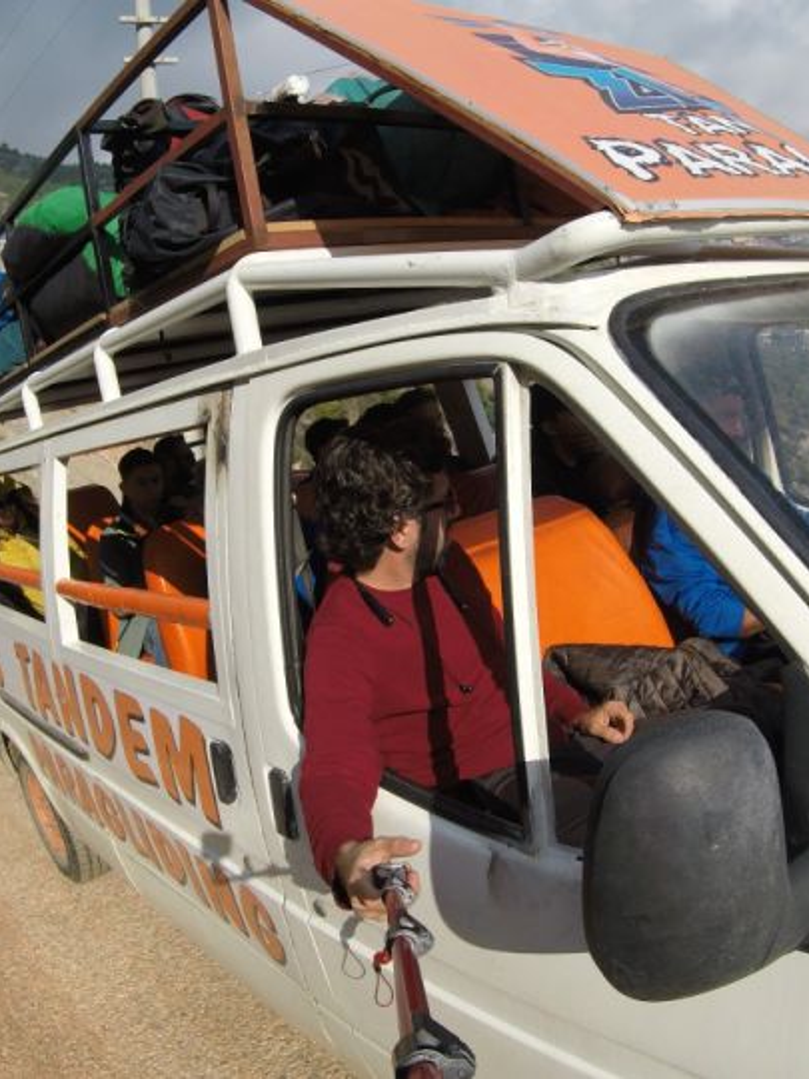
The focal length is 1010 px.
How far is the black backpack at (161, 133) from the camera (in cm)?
295.7
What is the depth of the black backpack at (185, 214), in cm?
247.5
